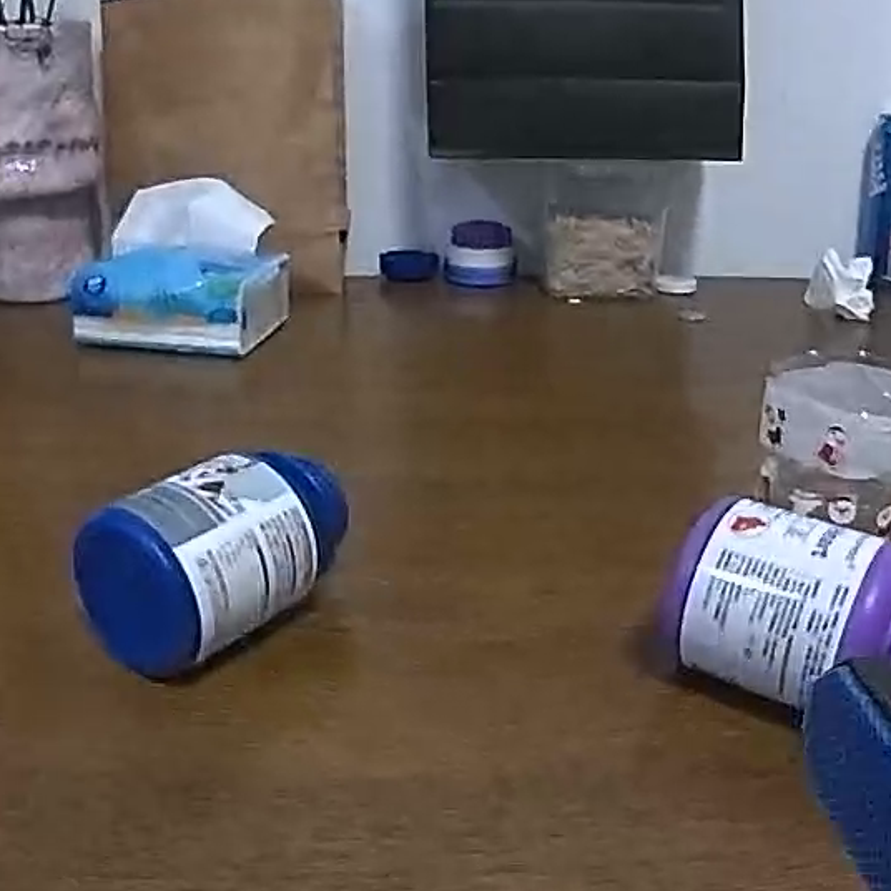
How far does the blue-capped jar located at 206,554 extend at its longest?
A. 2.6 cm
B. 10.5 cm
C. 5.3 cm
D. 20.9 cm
B.
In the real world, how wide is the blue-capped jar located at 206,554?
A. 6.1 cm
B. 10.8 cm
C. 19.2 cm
A.
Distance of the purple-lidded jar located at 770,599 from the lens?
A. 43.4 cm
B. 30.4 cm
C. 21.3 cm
B.
